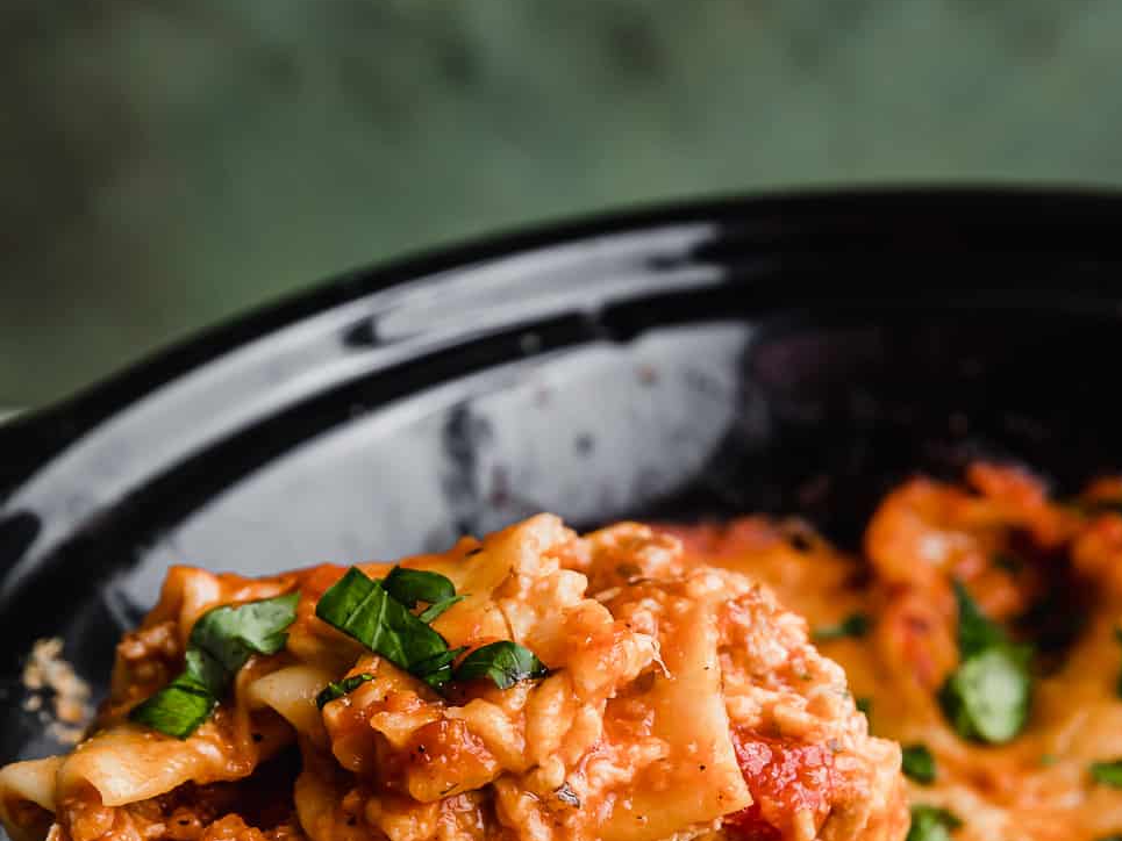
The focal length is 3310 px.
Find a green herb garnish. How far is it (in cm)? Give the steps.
Location: (216, 662)
Opposite edges: (150, 726), (293, 589)
Size in pixels = √((293 - 150)² + (726 - 589)²) = 198 px
Physical size ≈ 2.9 cm
Distance from the camera = focal length × physical size / size in pixels = 3310 × 2.9 / 198 = 48.5 cm
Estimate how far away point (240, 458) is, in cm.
62.3
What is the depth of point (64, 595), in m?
0.585
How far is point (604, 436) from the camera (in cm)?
68.3
